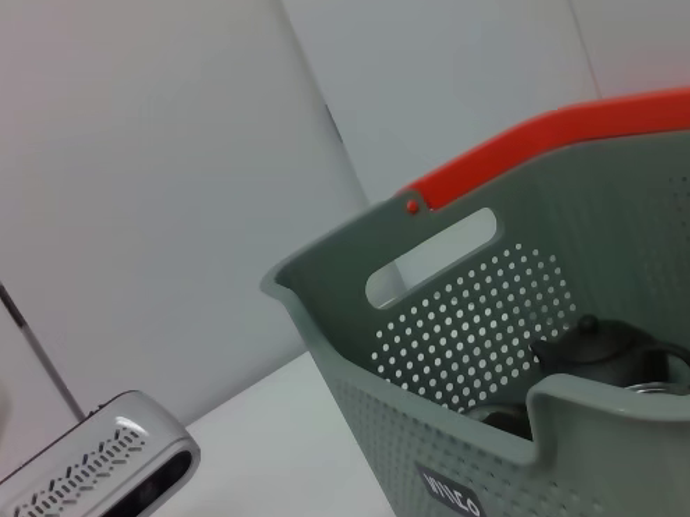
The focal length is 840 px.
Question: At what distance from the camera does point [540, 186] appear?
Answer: Roughly 59.8 cm.

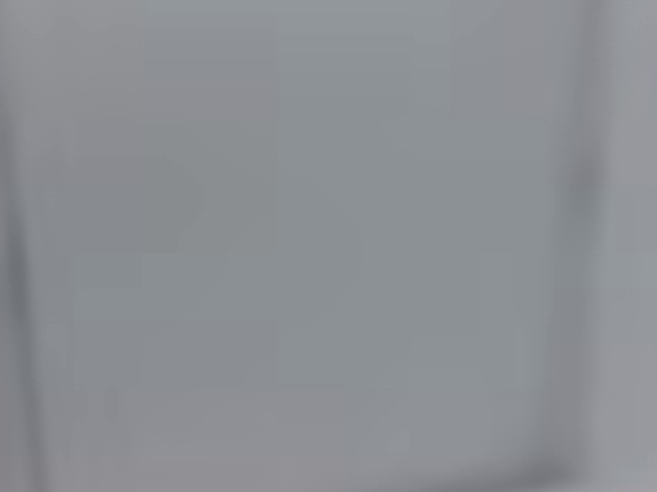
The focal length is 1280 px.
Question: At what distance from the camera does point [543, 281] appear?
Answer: Roughly 86.5 cm.

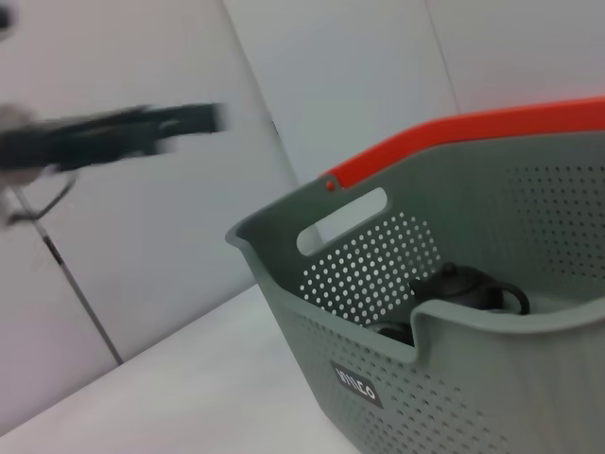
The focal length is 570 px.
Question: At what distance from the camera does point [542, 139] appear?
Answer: Roughly 48.9 cm.

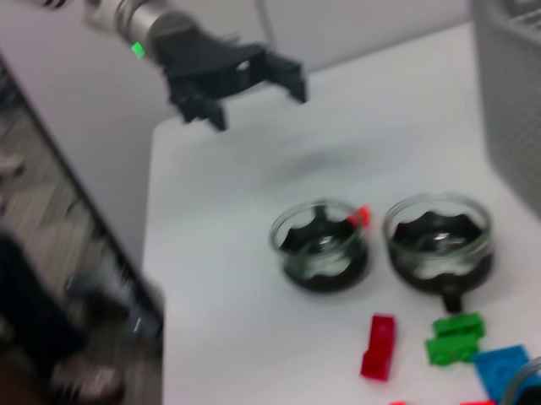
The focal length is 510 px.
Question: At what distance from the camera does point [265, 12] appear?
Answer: Roughly 80.7 cm.

